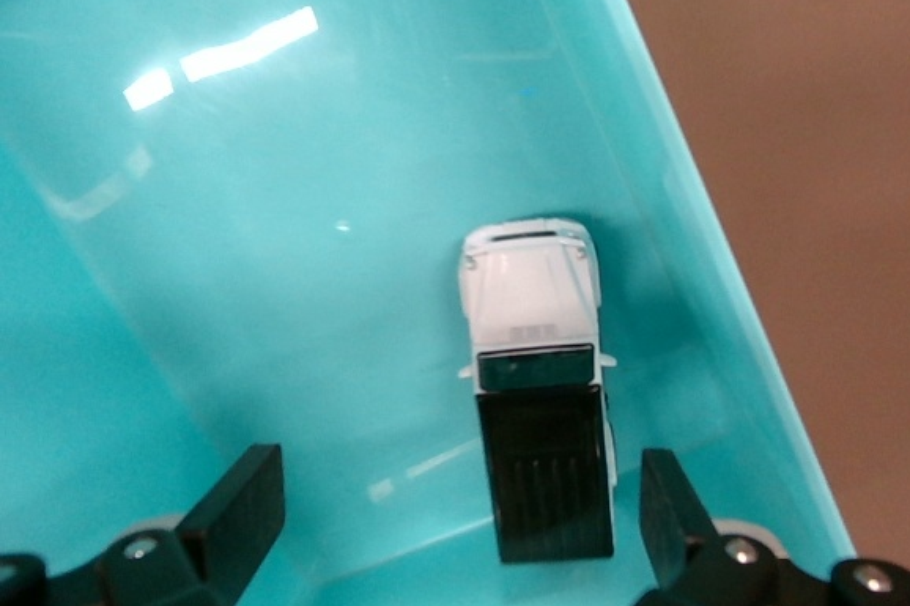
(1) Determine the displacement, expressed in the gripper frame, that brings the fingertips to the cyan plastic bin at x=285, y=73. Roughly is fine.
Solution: left: 7 cm / up: 12 cm / forward: 8 cm
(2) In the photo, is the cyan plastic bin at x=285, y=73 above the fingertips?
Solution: yes
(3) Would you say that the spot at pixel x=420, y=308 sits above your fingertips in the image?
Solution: yes
